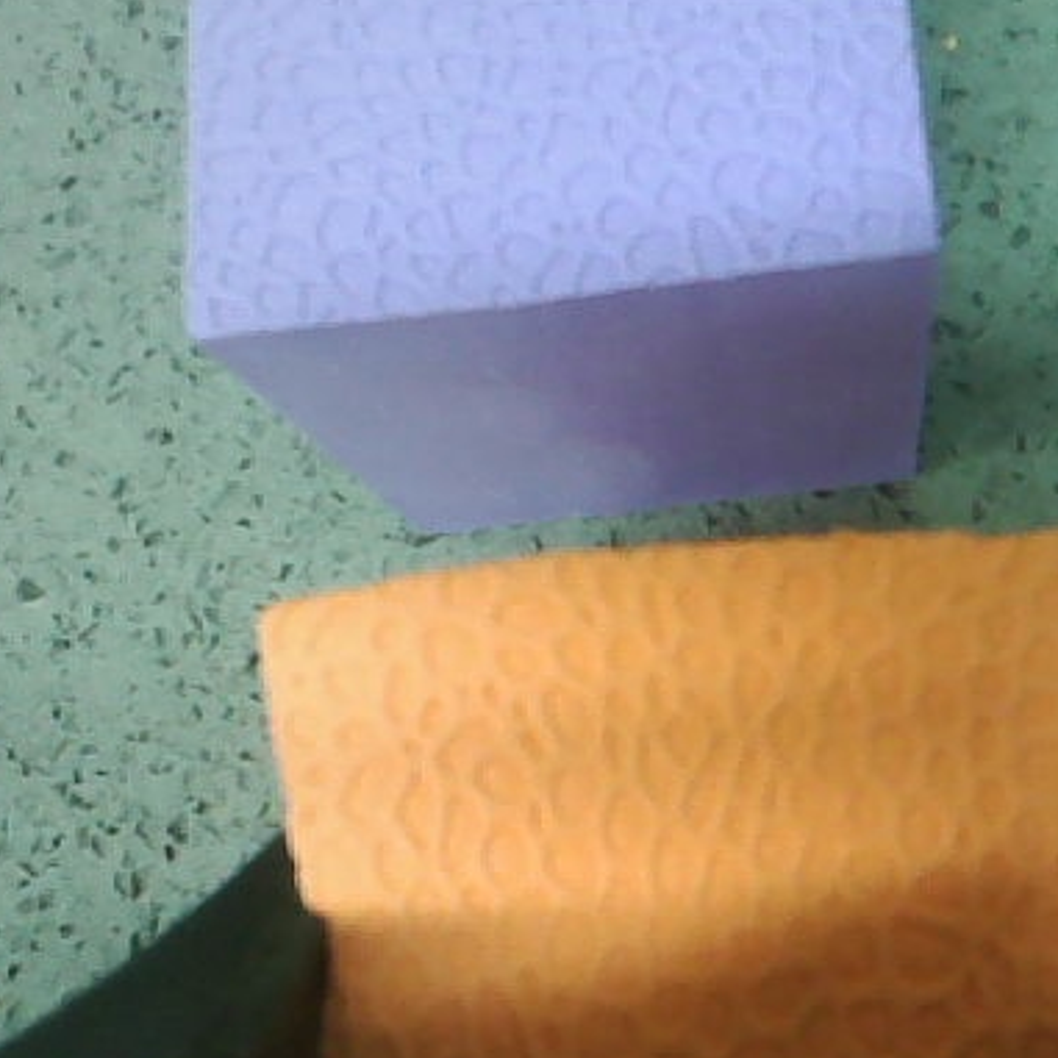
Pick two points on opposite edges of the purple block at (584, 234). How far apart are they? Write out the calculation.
Physical size: about 6.0 cm
Opposite edges: (190, 234), (937, 234)
Size in the image = 937 - 190 = 747 px
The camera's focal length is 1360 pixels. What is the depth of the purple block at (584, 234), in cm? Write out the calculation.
Depth = focal length * physical size / size in the image = 1360 * 6.0 / 747 = 10.9 cm
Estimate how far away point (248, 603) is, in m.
0.165
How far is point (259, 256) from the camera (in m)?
0.110
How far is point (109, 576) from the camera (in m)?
0.168
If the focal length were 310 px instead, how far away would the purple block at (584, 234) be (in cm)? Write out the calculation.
Depth = focal length * physical size / size in the image = 310 * 6.0 / 747 = 2.5 cm
